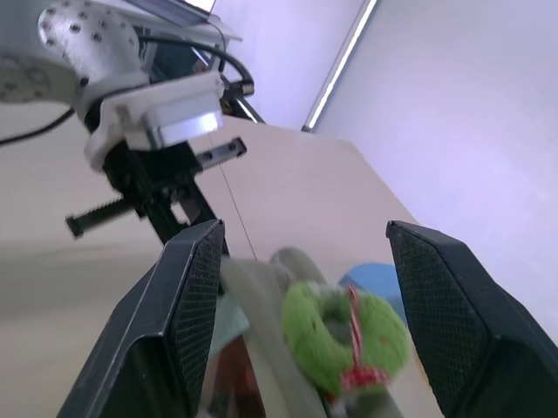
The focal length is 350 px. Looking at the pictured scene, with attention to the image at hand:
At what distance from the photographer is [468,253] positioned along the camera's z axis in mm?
73

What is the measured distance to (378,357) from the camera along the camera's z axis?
179mm

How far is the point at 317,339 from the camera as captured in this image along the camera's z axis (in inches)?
6.97

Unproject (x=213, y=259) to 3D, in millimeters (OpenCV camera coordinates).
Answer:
(-16, 13, 90)

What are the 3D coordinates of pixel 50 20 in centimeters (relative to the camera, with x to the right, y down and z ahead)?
(-13.5, -11.4, 20.5)

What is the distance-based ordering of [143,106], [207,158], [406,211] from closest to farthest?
[143,106] → [207,158] → [406,211]

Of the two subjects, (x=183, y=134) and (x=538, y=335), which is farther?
(x=183, y=134)

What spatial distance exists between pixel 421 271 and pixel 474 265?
0.51 inches

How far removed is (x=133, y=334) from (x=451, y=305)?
5.9 cm

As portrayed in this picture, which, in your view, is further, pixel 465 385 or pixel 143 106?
pixel 143 106

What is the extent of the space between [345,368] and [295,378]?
0.086 ft

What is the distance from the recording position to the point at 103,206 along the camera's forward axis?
0.219 meters

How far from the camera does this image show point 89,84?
20.9 centimetres

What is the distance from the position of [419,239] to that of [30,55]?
9.25 inches

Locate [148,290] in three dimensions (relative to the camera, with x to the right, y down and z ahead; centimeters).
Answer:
(-2.4, 1.6, 6.6)

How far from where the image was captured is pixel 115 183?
0.692ft

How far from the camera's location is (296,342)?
0.179 metres

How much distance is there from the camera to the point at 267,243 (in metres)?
0.466

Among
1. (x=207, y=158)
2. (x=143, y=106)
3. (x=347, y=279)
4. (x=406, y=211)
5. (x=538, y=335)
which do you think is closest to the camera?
(x=538, y=335)

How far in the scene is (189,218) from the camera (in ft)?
0.746

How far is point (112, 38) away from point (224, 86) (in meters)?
0.090

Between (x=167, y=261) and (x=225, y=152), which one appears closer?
(x=167, y=261)

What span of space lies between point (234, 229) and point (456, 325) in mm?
410
